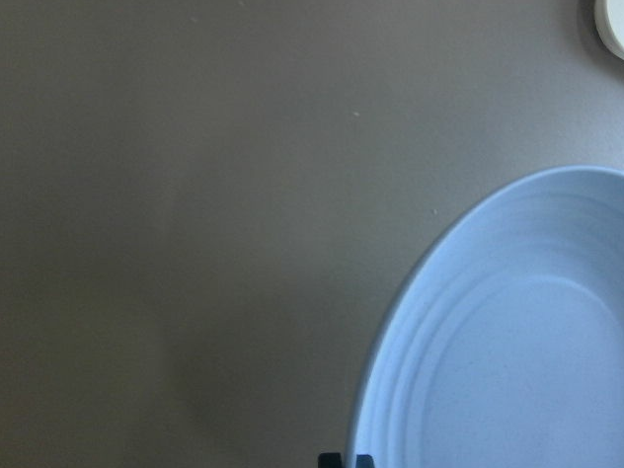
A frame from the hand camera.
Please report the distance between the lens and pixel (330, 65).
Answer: Around 25.2 centimeters.
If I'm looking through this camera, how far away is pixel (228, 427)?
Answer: That's 22.9 centimeters.
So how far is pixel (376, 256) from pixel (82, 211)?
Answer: Looks like 15.2 centimeters.
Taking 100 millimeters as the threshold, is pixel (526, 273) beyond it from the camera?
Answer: yes
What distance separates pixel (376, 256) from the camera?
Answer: It's roughly 26.0 centimeters from the lens.
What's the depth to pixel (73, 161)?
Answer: Maybe 20.7 centimeters.
